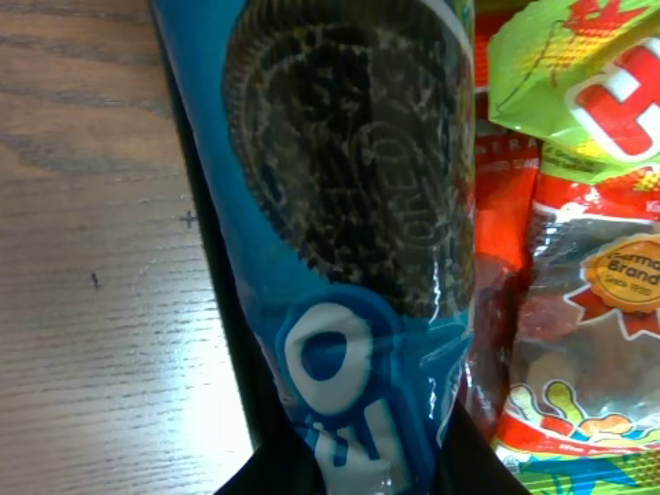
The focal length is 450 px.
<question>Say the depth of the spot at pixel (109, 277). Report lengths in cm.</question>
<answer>It's 16.0cm away.</answer>
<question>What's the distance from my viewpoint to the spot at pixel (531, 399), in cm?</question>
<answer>The depth is 11.1cm.</answer>
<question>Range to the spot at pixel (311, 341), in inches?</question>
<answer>About 2.5in from the camera.</answer>
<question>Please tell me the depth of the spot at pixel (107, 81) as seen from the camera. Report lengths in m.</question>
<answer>0.142m or so.</answer>
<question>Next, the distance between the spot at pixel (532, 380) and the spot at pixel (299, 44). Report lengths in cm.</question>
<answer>It's about 10.0cm.</answer>
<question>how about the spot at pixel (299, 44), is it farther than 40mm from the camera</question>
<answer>yes</answer>
